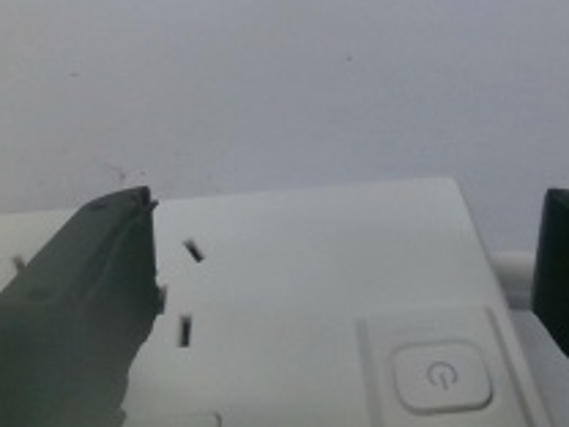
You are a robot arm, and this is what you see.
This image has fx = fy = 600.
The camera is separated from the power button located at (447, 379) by 11.8 centimeters.
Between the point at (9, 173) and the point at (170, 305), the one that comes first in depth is the point at (170, 305).
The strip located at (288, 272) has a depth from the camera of 14.2 centimeters.
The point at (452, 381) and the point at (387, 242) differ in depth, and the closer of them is the point at (452, 381).
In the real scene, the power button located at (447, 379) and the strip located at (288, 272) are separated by 4.4 centimeters, point to point.
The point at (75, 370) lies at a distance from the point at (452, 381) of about 7.4 centimeters.
